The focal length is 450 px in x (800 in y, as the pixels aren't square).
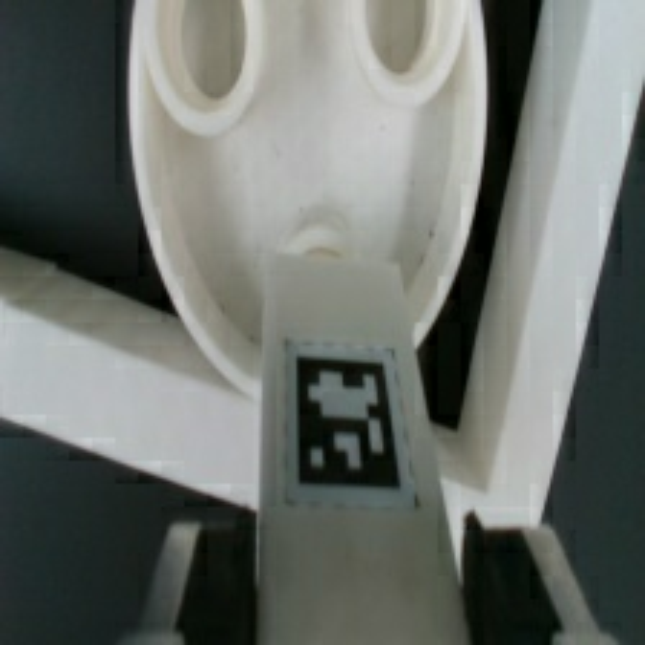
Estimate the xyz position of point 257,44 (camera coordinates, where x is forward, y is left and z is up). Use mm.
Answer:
(130, 20, 44)

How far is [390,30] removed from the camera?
0.486 feet

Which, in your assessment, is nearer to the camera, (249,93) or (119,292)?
(249,93)

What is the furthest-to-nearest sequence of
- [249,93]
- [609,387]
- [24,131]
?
[609,387]
[24,131]
[249,93]

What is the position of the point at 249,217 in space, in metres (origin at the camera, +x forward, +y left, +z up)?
(0.153, 0.026, 0.019)

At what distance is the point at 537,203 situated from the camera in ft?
0.461

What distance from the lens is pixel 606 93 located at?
0.135m

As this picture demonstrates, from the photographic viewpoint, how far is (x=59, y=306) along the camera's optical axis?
0.464 feet

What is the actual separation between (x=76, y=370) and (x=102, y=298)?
0.024 metres

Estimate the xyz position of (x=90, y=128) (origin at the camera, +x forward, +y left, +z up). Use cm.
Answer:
(15.3, 7.9, 3.6)

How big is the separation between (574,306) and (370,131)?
0.072 meters

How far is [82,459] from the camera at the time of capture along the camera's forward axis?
170mm

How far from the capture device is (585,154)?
0.137 meters

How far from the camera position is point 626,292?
0.578 feet

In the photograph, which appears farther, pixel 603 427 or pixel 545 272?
pixel 603 427

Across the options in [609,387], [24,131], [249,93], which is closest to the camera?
[249,93]

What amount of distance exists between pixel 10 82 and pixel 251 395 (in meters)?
0.100

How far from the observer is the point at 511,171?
0.533 ft

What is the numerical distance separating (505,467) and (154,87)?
128mm

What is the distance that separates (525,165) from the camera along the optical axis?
0.497 feet

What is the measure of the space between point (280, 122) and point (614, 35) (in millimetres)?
101

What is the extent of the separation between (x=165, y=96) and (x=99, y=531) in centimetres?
10.3

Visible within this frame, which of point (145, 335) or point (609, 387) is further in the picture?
point (609, 387)
